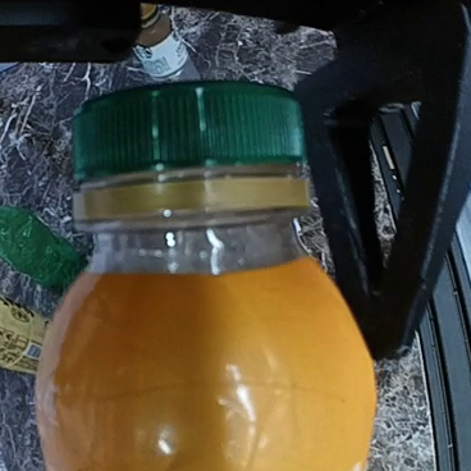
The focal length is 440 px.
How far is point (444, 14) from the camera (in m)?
0.067
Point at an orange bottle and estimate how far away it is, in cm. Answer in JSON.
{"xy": [206, 398], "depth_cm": 4.8}
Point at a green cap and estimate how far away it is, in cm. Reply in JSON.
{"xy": [188, 129], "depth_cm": 5.5}
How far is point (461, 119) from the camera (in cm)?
6.8
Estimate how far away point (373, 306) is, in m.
0.089
